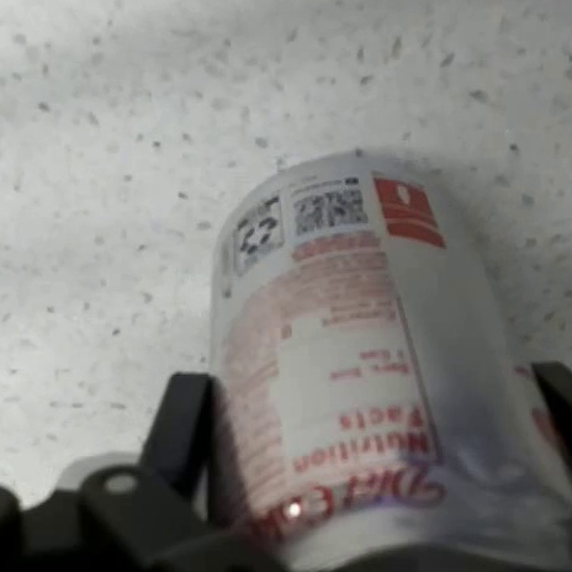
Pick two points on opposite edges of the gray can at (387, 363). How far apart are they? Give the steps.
Actual size ≈ 5.4 cm
Edges: (210, 365), (526, 362)
Apparent size = √((526 - 210)² + (365 - 362)²) = 316 px
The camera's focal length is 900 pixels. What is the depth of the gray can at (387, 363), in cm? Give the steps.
Depth = focal length × actual size / apparent size = 900 × 5.4 / 316 = 15.4 cm
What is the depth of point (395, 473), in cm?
12.4
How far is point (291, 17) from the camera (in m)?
0.175
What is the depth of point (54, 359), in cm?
22.4
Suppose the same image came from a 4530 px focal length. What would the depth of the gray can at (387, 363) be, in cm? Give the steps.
Depth = focal length × actual size / apparent size = 4530 × 5.4 / 316 = 77.4 cm
